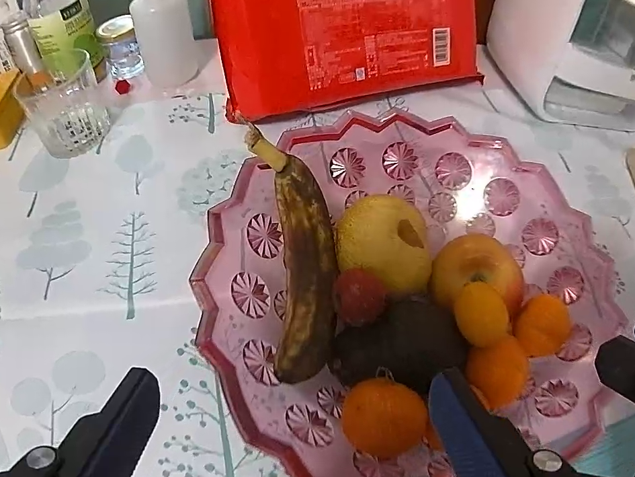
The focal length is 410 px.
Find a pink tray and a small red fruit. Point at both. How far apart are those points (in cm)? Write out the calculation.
Pink tray: pixel (468, 181), depth ≈ 29.8 cm
Small red fruit: pixel (357, 291), depth ≈ 22.1 cm
Gap across the image ≈ 13.1 cm
Depth gap = 29.8 − 22.1 = 7.7 cm
Distance = √(gap across the image² + depth gap²) = √(13.1² + 7.7²) = 15.2 cm
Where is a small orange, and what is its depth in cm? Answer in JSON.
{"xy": [543, 325], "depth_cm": 21.8}
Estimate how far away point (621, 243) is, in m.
0.32
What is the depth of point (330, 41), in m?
0.33
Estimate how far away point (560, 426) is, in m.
0.19
